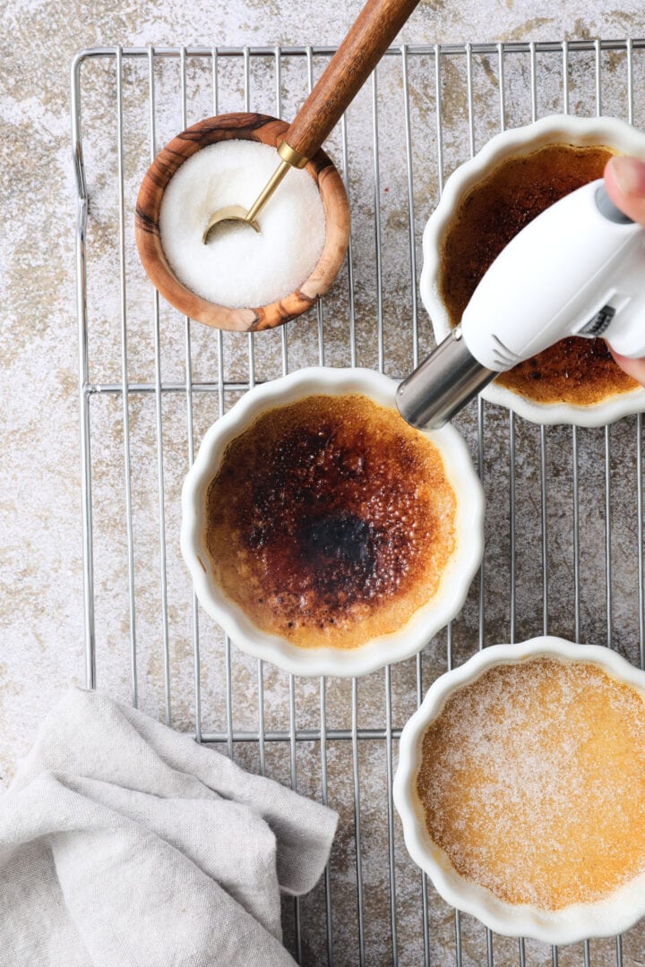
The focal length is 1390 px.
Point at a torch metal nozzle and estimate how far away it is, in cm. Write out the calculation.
Position in the image: (442, 384)
Edges: (407, 421), (471, 353)
Apparent size = √((471 - 407)² + (421 - 353)²) = 93 px
Actual size ≈ 2.6 cm
Depth = focal length · actual size / apparent size = 1390 · 2.6 / 93 = 38.9 cm
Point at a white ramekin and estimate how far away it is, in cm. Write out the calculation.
Position in the image: (378, 645)
Edges: (227, 413), (427, 639)
Apparent size = √((427 - 227)² + (639 - 413)²) = 302 px
Actual size ≈ 9.7 cm
Depth = focal length · actual size / apparent size = 1390 · 9.7 / 302 = 44.6 cm
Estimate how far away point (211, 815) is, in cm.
45.6
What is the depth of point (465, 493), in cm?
44.6
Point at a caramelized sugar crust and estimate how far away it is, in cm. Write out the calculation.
Position in the image: (487, 241)
Edges: (503, 161), (561, 401)
Apparent size = √((561 - 503)² + (401 - 161)²) = 247 px
Actual size ≈ 8.1 cm
Depth = focal length · actual size / apparent size = 1390 · 8.1 / 247 = 45.6 cm
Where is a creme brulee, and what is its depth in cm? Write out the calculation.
Position in the image: (330, 521)
Edges: (278, 633), (384, 407)
Apparent size = √((384 - 278)² + (633 - 407)²) = 250 px
Actual size ≈ 8.4 cm
Depth = focal length · actual size / apparent size = 1390 · 8.4 / 250 = 46.7 cm
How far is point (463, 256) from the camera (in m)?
0.46
